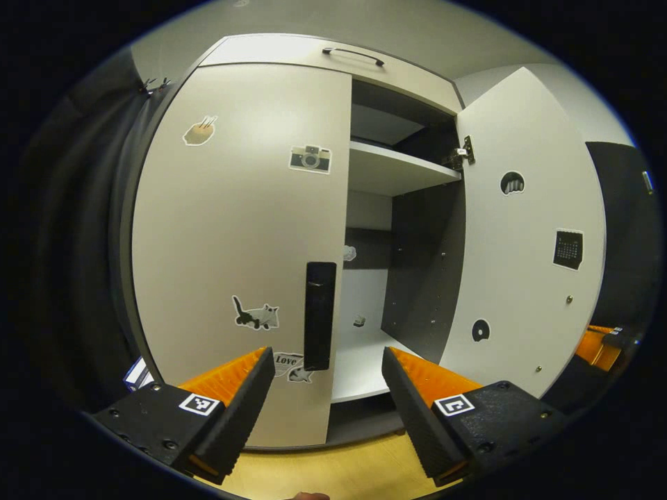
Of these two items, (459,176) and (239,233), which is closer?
(239,233)

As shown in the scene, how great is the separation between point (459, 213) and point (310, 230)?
0.920 feet

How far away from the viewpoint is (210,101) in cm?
18.6

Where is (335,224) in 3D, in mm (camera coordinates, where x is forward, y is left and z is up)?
(246, -3, 32)

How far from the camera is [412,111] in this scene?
0.331m

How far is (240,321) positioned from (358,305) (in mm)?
421

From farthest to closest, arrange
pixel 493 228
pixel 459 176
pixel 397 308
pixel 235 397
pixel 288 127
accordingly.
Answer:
pixel 397 308 > pixel 459 176 > pixel 493 228 > pixel 288 127 > pixel 235 397

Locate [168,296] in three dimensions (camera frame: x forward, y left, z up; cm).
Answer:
(19.4, 18.5, -5.9)

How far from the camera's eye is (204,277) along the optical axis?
20.7 centimetres

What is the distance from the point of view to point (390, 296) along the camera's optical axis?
0.581 metres

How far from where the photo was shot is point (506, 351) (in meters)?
0.220

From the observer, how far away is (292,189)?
229 millimetres

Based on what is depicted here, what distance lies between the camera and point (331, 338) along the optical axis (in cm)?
21.8

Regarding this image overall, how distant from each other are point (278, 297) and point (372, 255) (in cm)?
39.2

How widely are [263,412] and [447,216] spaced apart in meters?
0.502

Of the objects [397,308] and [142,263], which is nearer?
[142,263]

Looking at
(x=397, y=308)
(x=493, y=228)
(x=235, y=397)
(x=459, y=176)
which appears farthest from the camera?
(x=397, y=308)

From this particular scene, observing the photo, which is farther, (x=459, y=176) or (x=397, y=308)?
(x=397, y=308)

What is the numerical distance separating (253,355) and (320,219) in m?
0.169

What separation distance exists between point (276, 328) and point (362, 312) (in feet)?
1.329

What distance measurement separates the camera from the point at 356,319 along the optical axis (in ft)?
1.964

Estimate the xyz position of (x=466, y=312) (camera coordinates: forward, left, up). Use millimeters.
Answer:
(319, -229, -120)

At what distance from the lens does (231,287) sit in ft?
0.711
